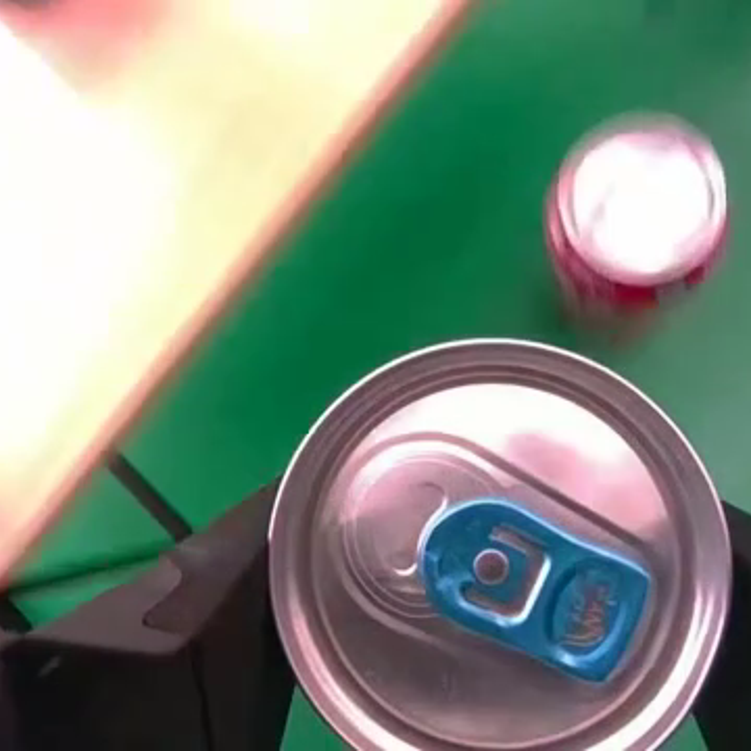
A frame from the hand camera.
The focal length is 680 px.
Estimate how much forward motion is left before the fingertips draw level with the red Coca-Cola can. Answer in cm.

14.0

What direction, left or right, puts the gripper in line with the red Coca-Cola can?

right

